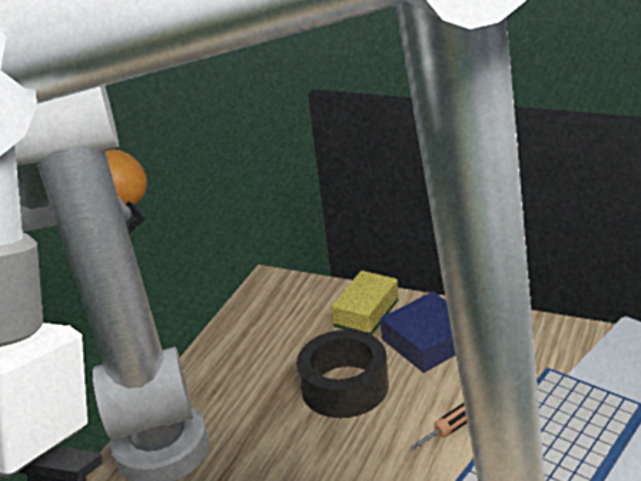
The sponge at [365, 302] lies at roughly 1086 mm from the camera.
A straight line from the sponge at [365, 302] to point [95, 102] would be 479 mm long.
Between point [95, 102] and the box at [421, 331], the one closer to the camera is point [95, 102].
In the real scene, the box at [421, 331] and point [49, 72] are separated by 755 mm, point to point.
The range from the camera to point [461, 417] is 911 mm.
The distance from the camera to point [470, 311] is 408 mm.
From point [409, 169] to point [392, 329] it is 406 mm.
In this photo, of point [392, 329] and point [49, 72], the one closer to the camera is point [49, 72].
